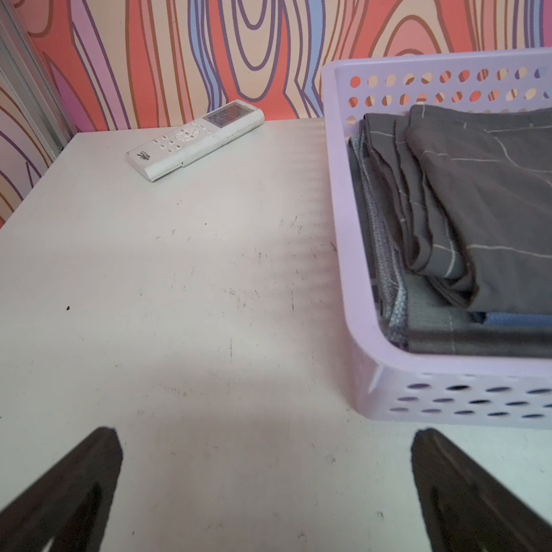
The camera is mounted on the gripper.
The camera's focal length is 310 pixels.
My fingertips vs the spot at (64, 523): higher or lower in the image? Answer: Higher.
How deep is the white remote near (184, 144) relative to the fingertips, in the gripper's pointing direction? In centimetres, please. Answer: 28.7 cm.
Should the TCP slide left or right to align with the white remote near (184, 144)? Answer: Left.
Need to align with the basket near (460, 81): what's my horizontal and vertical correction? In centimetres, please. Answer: 16.6 cm to the right; 10.4 cm up.
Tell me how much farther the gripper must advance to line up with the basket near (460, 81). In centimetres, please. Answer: 23.5 cm.
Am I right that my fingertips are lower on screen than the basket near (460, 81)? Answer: Yes.
